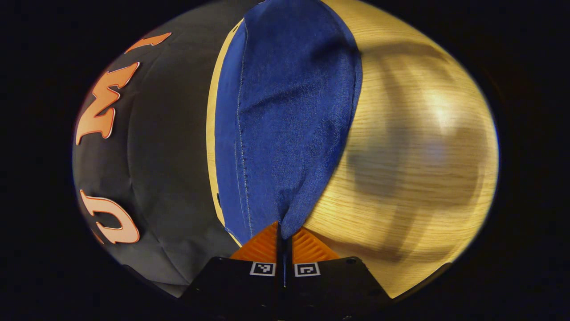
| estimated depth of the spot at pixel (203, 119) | 499 millimeters |
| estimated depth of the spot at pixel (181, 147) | 442 millimeters |
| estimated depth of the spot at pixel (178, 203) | 435 millimeters |
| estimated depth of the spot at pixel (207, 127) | 496 millimeters |
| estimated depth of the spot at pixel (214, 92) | 413 millimeters |
